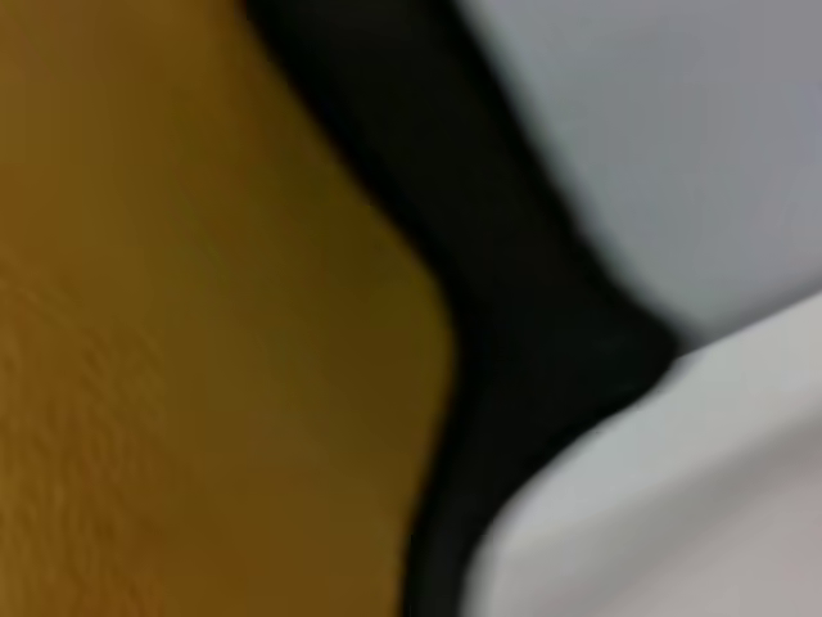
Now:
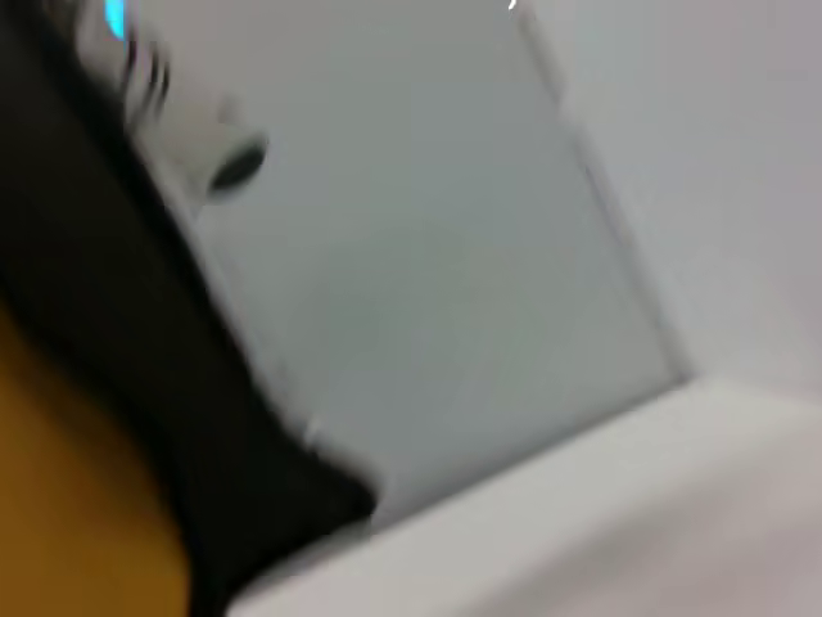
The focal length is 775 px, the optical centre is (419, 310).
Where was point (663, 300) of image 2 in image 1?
out of view
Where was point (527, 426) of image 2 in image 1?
[747, 270]
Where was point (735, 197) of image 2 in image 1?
out of view
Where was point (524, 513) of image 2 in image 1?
[744, 364]
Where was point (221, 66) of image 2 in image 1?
out of view
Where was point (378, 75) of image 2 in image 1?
out of view
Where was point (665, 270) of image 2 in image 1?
out of view
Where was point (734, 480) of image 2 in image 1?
out of view
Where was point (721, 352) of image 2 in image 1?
out of view
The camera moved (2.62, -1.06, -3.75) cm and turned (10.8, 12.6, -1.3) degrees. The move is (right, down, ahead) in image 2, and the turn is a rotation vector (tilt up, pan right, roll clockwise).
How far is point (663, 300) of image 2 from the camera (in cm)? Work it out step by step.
Match in image 1: out of view, so can't triangulate
Depth ≈ 84.4 cm
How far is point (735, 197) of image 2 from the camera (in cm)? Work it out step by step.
Match in image 1: out of view, so can't triangulate
Depth ≈ 67.5 cm
